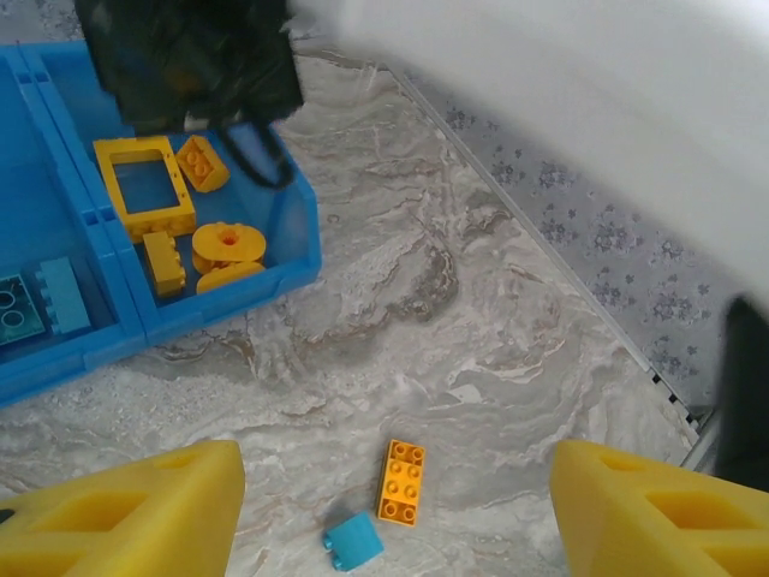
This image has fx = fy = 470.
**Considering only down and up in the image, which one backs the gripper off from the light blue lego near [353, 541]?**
Up

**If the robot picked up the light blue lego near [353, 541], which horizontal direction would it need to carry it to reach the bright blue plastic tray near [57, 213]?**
Left

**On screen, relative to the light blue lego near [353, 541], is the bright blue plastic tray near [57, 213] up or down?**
Up

